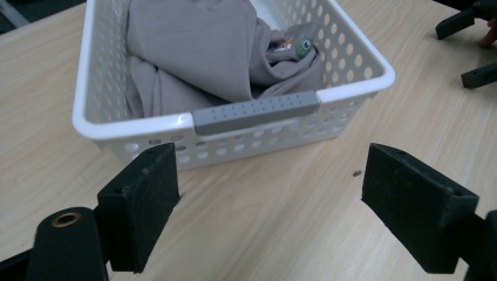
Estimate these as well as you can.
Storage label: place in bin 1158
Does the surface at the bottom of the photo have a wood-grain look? Yes, it has a light wood-grain look.
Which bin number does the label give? Bin 1158
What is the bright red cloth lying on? The cloth is grey, not red; it's in a basket.
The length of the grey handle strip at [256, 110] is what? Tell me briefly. 78 mm end to end.
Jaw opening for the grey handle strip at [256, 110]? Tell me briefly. Just about 15 mm.
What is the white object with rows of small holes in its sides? A plastic basket
